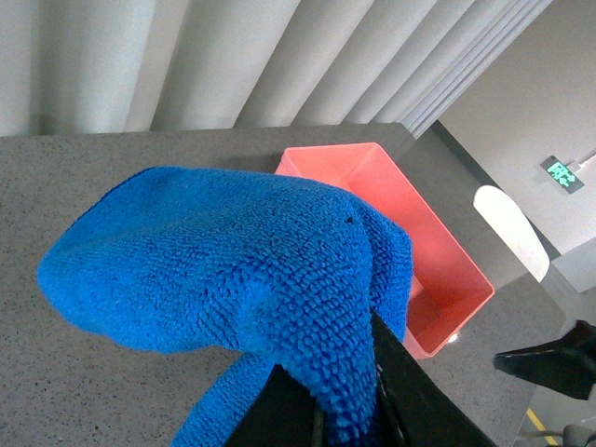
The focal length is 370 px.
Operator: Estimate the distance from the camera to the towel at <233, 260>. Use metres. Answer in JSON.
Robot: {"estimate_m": 0.084}
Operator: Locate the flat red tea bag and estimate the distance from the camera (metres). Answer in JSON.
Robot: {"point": null, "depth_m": null}
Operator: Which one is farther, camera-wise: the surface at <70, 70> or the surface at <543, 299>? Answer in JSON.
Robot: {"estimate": "surface at <543, 299>"}
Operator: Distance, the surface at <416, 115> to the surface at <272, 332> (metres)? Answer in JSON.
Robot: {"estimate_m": 1.185}
